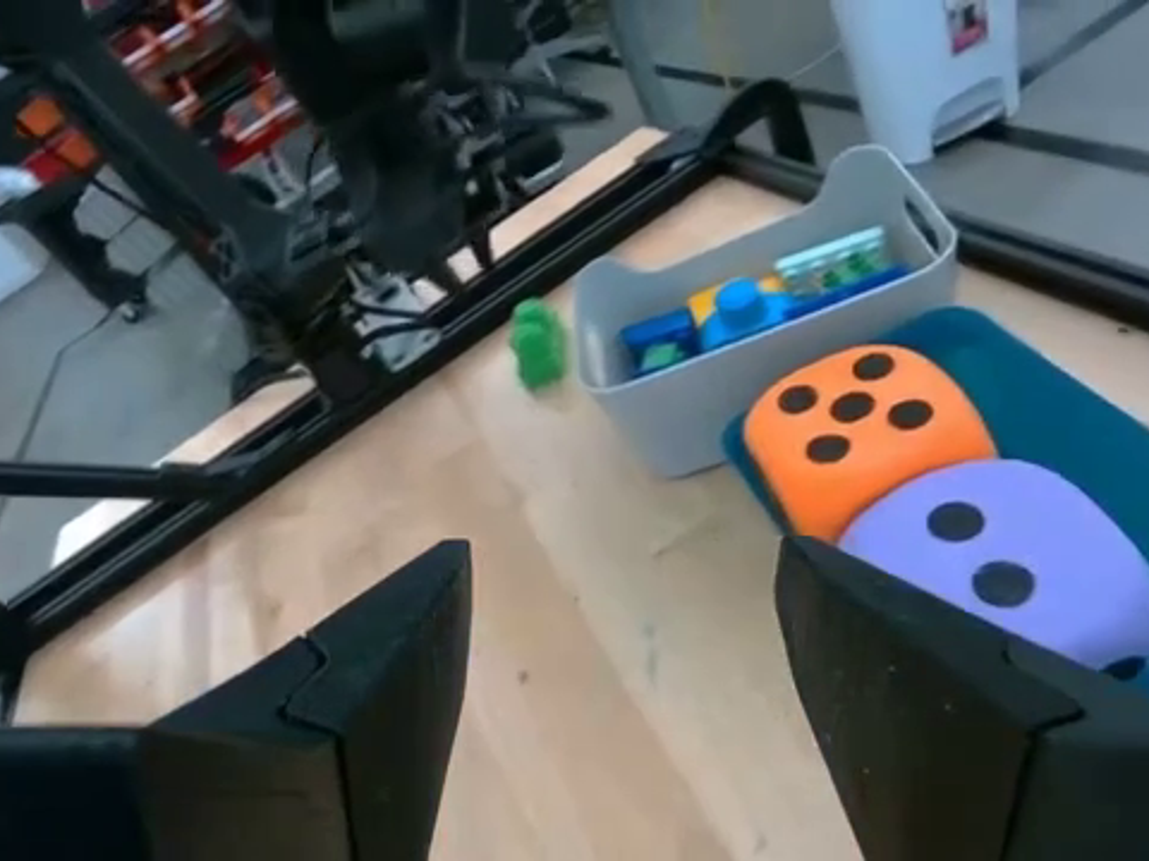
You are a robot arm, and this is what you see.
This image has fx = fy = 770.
the orange die at (865, 419) how wide
Roughly is fine.
8 cm
From where this photo was taken, how far away is the orange die at (865, 419)? Roughly is fine.
30 cm
What depth would a depth sensor at the camera report for the purple die at (987, 529)? Roughly is fine.
25 cm
Compute the norm of the vector from the purple die at (987, 529) to the orange die at (865, 419). Roughly is fine.
7 cm
